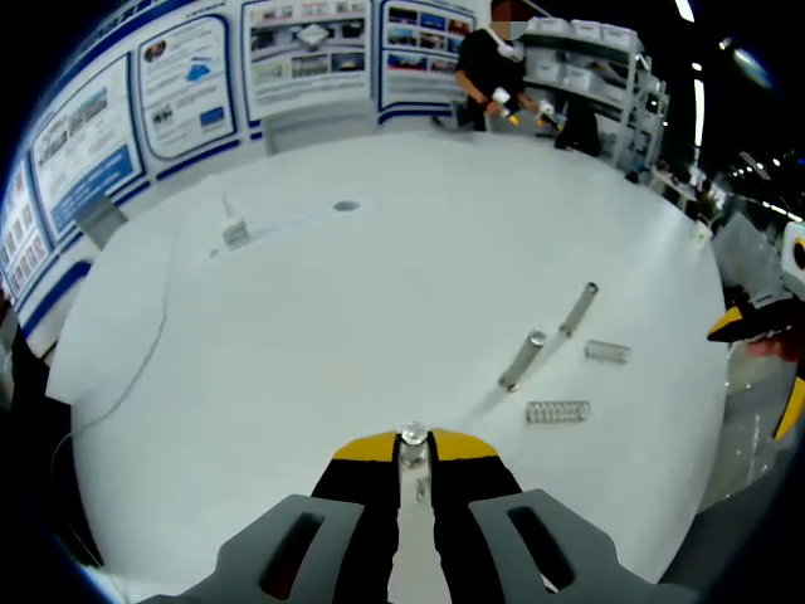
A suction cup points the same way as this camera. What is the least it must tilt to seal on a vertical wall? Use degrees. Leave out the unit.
46
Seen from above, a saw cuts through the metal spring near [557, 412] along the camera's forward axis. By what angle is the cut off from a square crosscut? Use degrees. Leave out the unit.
7
